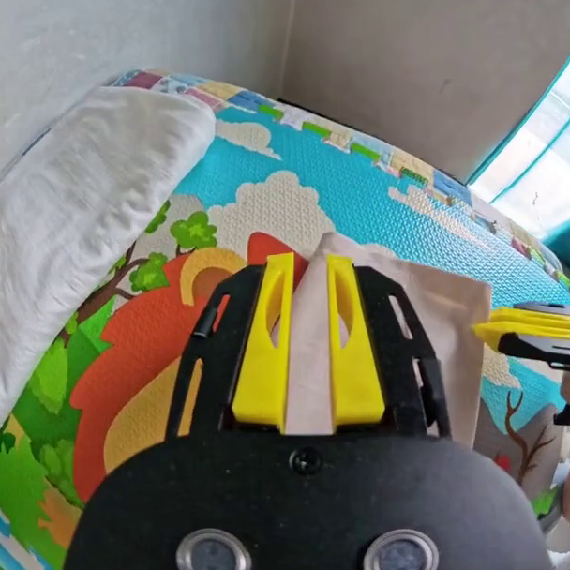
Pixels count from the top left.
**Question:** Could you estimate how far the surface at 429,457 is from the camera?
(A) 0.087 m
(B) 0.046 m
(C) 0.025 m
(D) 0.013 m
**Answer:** (B) 0.046 m

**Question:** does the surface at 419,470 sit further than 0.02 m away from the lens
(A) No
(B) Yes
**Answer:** (B) Yes

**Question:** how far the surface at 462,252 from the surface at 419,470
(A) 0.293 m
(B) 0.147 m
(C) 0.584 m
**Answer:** (A) 0.293 m

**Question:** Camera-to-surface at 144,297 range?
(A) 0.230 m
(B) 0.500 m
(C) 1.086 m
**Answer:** (A) 0.230 m

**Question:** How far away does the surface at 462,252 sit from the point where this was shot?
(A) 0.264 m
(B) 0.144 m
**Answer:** (A) 0.264 m

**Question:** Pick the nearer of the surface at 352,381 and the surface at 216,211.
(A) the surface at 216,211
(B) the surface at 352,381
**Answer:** (B) the surface at 352,381

